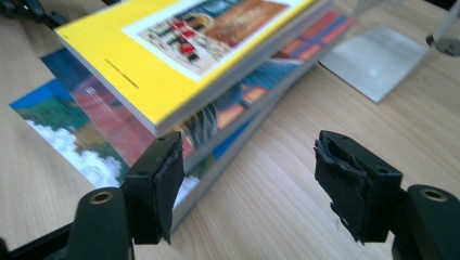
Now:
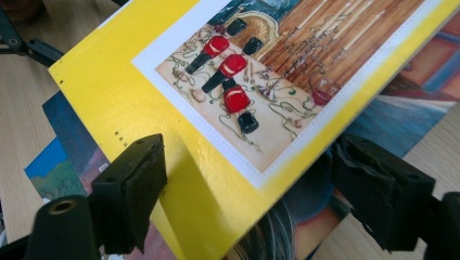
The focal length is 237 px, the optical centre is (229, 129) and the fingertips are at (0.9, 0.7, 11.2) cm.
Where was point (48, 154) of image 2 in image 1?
[34, 94]
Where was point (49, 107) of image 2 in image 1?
[46, 57]
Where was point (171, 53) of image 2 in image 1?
[148, 27]
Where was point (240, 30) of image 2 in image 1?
[192, 20]
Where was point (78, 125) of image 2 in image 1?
[71, 67]
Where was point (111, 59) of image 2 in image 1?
[107, 25]
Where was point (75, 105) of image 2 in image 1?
[78, 48]
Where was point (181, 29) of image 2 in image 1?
[155, 17]
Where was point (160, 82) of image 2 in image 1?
[140, 40]
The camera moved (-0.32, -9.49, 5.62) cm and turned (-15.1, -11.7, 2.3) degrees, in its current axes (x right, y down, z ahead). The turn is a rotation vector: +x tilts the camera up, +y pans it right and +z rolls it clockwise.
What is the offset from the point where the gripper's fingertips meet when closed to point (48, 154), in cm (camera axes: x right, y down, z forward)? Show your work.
In image 1: (34, 94)
Lens distortion: small
Without the rotation = (34, 94) rotated by (15.1, 11.7, -2.3) degrees = (93, 42)
Shift in y = 42 - 154 = -112 px
Pixels from centre = 42 - 129 = -87 px
Depth = (focal length × move down - pixels from centre × move ahead) / shift = (237 × (-9.49) - (-87) × 5.62) / (-112) = (-2249.13 - (-488.94)) / (-112) = -1760.19 / (-112) = 15.7 cm
Right of the camera ≈ -12.2 cm
Down from the camera ≈ 1.6 cm
From the fingertips = (right, down, depth) - fingertips = (-12.2, 1.6, 15.7) - (0.9, 0.7, 11.2) = (-13.1, 0.9, 4.5) cm
Between the fingers? no
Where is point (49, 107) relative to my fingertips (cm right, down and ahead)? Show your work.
In image 1: (46, 57)
Lens distortion: small
Without the rotation = (46, 57) rotated by (15.1, 11.7, -2.3) degrees = (95, 3)
Shift in y = 3 - 107 = -104 px
Pixels from centre = 3 - 129 = -126 px
Depth = (focal length × move down - pixels from centre × move ahead) / shift = (237 × (-9.49) - (-126) × 5.62) / (-104) = (-2249.13 - (-708.12)) / (-104) = -1541.01 / (-104) = 14.8 cm
Right of the camera ≈ -11.4 cm
Down from the camera ≈ -1.4 cm
From the fingertips = (right, down, depth) - fingertips = (-11.4, -1.4, 14.8) - (0.9, 0.7, 11.2) = (-12.3, -2.1, 3.6) cm
Between the fingers? no
